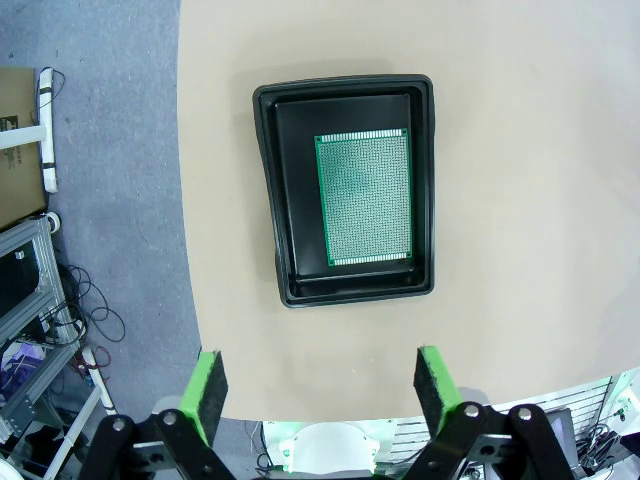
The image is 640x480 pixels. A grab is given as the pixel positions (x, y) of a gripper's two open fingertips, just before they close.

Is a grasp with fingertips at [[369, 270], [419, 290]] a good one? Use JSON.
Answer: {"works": false, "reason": "slips"}

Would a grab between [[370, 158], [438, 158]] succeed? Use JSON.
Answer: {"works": true}

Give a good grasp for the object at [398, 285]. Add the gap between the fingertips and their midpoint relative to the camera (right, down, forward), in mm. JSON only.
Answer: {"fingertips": [[399, 188], [436, 186]], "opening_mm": 34, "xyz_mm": [86, -50, 304]}

